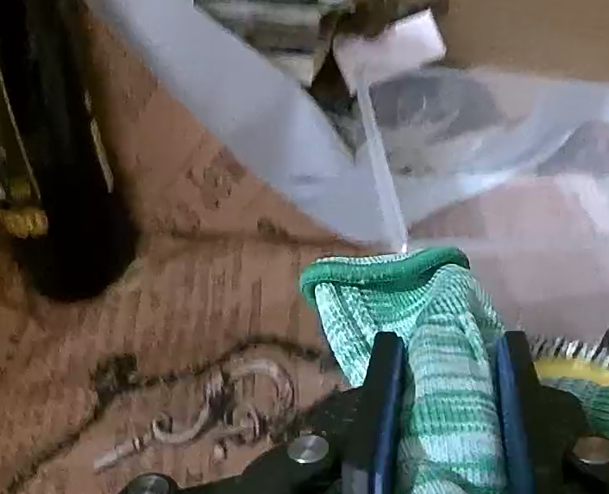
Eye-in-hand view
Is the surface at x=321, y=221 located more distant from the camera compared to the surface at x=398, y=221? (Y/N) Y
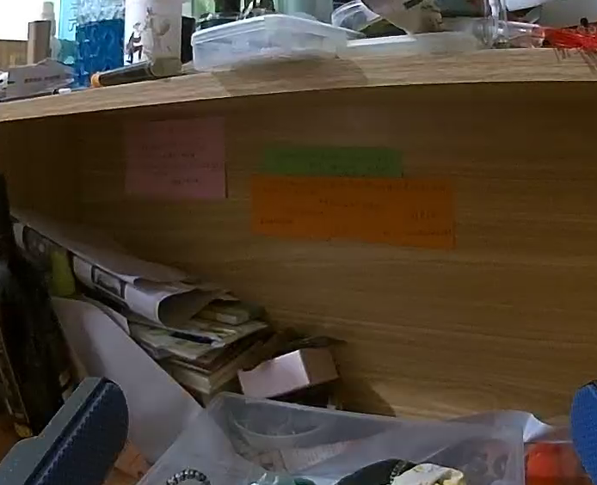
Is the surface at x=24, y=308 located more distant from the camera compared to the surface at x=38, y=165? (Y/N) N
